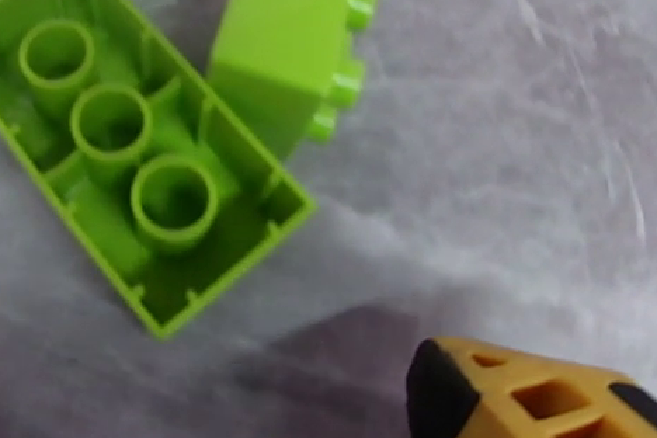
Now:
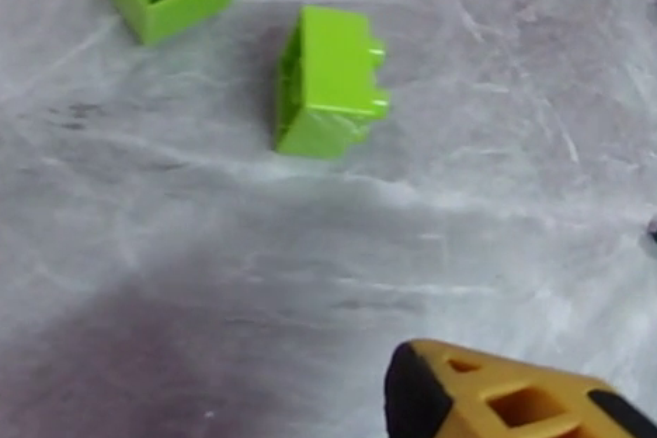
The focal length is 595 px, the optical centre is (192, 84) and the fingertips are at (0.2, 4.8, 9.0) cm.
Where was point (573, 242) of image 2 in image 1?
[615, 352]
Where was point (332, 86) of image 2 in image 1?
[269, 32]
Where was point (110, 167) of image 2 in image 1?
out of view
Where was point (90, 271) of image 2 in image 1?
out of view
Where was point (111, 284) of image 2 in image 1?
out of view
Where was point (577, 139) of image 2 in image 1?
[649, 207]
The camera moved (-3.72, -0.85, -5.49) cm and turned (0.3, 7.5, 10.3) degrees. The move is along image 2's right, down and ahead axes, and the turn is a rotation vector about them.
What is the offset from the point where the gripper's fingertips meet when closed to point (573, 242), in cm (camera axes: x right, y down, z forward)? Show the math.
Match in image 1: (615, 352)
Lens distortion: too large to triangulate
Estimated depth ≈ 16.5 cm
Right of the camera ≈ 13.2 cm
Down from the camera ≈ 5.4 cm
From the fingertips = (right, down, depth) - fingertips = (13.2, 5.4, 16.5) - (0.2, 4.8, 9.0) = (13.0, 0.6, 7.5) cm
Is that point where the fingertips would close? no
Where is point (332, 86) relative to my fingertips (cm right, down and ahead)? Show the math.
Match in image 1: (269, 32)
Lens distortion: small
Corrected for the turn = (269, 32) rotated by (-0.3, -7.5, -10.3) degrees = (181, 30)
Disparity in x = 181 - 332 = -151 px
Pixels from centre = 181 - 192 = -11 px
Depth = (focal length × move right - pixels from centre × move ahead) / disparity = (595 × (-3.72) - (-11) × (-5.49)) / (-151) = (-2213.4 - 60.39) / (-151) = -2273.79 / (-151) = 15.1 cm
Right of the camera = (x - centre x) × depth / focal length = (332 - 192) × 15.1 / 595 = 3.6 cm
Down from the camera = (y - centre y) × depth / focal length = (86 - 84) × 15.1 / 595 = 0.1 cm
From the fingertips = (right, down, depth) - fingertips = (3.6, 0.1, 15.1) - (0.2, 4.8, 9.0) = (3.4, -4.7, 6.1) cm
Is that point where the fingertips would close? no
